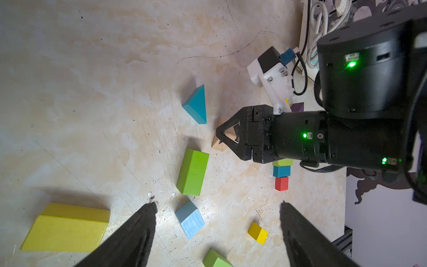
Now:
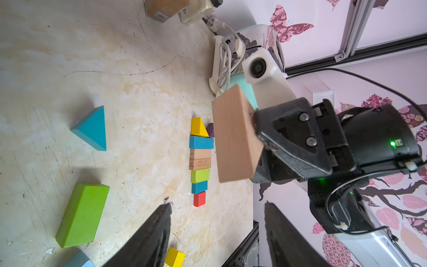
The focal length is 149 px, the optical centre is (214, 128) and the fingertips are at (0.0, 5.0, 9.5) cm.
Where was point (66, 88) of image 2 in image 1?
[179, 72]
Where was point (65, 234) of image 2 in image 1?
[183, 184]
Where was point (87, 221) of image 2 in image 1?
[195, 178]
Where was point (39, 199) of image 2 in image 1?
[167, 155]
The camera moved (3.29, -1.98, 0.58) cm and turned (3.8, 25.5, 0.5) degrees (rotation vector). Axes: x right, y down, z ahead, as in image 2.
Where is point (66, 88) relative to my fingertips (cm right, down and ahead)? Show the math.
Same point in image 1: (179, 72)
Lens distortion: small
Corrected for the turn = (179, 72) rotated by (-3.8, -25.5, -0.5) degrees = (96, 72)
Parallax in x = 96 − 66 = 30 px
Pixels from centre = 96 − 214 = -118 px
Depth = (focal length × move right − pixels from centre × move ahead) ÷ parallax = (149 × 3.29 − (-118) × 0.58) ÷ 30 = (490.21 − (-68.44)) ÷ 30 = 558.65 ÷ 30 = 18.6 cm
Right of the camera ≈ -18.6 cm
Down from the camera ≈ -4.6 cm
Offset = (right, down, depth) − fingertips = (-18.6, -4.6, 18.6) − (0.0, 5.0, 9.5) = (-18.6, -9.6, 9.1) cm
Between the fingers? no
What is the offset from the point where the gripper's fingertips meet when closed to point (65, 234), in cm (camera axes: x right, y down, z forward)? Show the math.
Same point in image 1: (183, 184)
Lens distortion: small
Corrected for the turn = (183, 184) rotated by (-3.8, -25.5, -0.5) degrees = (99, 211)
Parallax in x = 99 − 65 = 34 px
Pixels from centre = 99 − 214 = -115 px
Depth = (focal length × move right − pixels from centre × move ahead) ÷ parallax = (149 × 3.29 − (-115) × 0.58) ÷ 34 = (490.21 − (-66.7)) ÷ 34 = 556.91 ÷ 34 = 16.4 cm
Right of the camera ≈ -16.4 cm
Down from the camera ≈ 11.0 cm
Offset = (right, down, depth) − fingertips = (-16.4, 11.0, 16.4) − (0.0, 5.0, 9.5) = (-16.4, 6.0, 6.9) cm
Between the fingers? no
